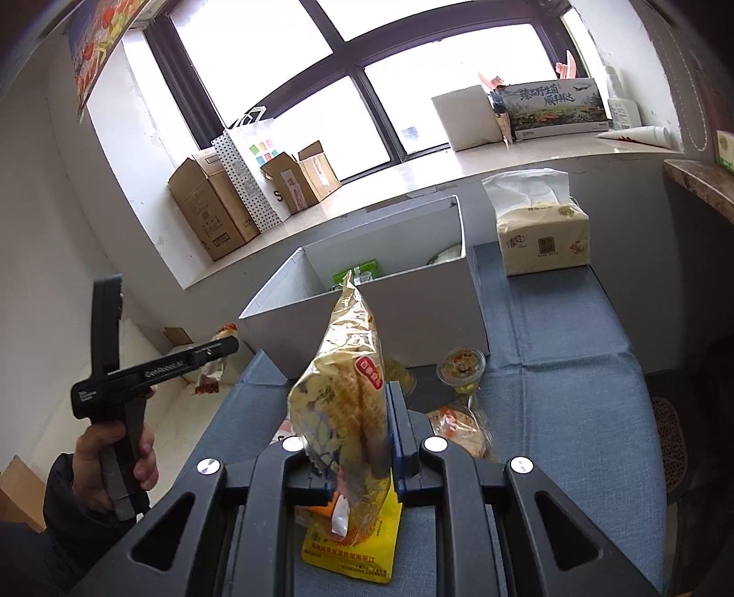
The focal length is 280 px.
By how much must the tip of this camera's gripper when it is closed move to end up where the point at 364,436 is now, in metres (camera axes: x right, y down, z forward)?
(0.000, -0.001, -0.049)

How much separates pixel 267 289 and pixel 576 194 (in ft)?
1.754

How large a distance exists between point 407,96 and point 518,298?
2.857 feet

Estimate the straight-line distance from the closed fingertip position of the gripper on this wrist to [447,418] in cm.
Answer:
12.7

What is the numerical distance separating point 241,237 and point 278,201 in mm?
178

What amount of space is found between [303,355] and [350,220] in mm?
301

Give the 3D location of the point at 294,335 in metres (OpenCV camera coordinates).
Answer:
(-0.081, 0.022, 0.334)

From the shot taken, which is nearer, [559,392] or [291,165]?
[559,392]

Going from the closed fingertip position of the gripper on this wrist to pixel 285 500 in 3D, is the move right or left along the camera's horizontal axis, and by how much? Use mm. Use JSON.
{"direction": "left", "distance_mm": 19}

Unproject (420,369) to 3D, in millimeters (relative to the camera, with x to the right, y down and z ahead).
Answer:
(66, 58, 310)

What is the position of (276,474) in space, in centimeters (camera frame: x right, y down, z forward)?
(-2.2, 4.1, 6.4)

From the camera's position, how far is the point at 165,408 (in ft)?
3.449

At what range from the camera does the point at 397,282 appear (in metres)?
0.251

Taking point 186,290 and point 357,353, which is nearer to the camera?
point 357,353

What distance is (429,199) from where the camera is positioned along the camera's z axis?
1.488 feet

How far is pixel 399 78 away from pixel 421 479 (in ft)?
3.609

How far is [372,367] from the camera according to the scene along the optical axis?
3.21 inches

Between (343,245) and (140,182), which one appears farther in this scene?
(140,182)

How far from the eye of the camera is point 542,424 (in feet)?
0.626

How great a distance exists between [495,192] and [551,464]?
34.5 cm

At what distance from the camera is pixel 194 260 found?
3.070 feet

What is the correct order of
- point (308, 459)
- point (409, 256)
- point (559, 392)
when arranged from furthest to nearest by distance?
point (409, 256) → point (559, 392) → point (308, 459)

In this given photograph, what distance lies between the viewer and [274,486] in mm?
59

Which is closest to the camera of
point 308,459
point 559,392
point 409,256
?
point 308,459

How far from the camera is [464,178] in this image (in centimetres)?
40.9

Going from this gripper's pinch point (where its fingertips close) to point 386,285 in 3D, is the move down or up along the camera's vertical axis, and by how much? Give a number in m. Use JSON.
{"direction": "up", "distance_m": 0.066}

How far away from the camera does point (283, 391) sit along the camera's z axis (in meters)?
0.389
